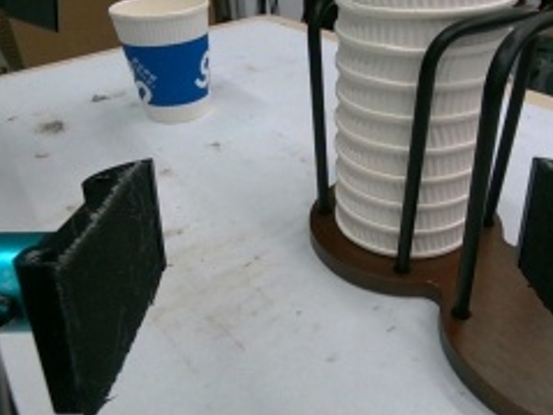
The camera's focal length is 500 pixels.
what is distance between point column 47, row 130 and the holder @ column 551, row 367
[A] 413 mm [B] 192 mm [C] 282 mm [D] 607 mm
A
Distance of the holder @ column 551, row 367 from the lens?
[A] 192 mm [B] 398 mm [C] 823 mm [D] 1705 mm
A
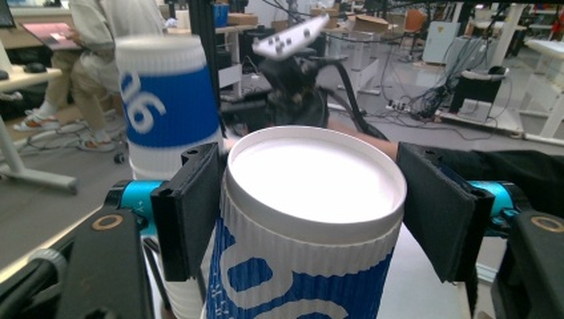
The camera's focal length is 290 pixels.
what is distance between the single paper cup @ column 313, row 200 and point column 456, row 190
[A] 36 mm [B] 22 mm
A
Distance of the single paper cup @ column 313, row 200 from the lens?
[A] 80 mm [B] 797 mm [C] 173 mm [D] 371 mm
A
